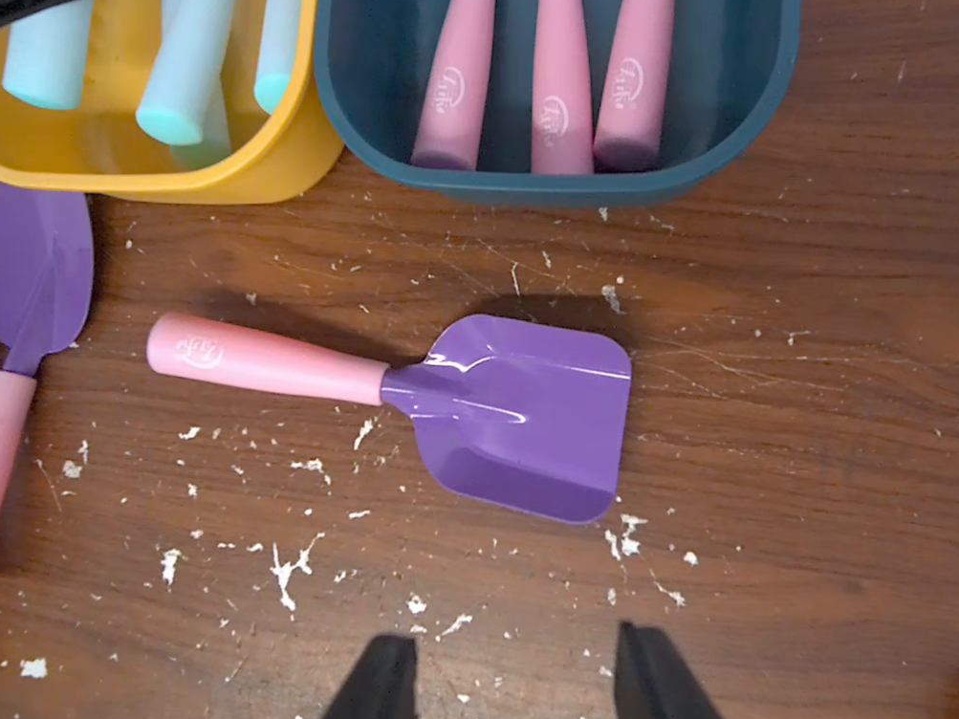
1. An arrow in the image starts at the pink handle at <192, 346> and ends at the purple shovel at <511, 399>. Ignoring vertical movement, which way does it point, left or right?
Right
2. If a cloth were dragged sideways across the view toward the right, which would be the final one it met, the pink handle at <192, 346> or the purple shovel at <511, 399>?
The purple shovel
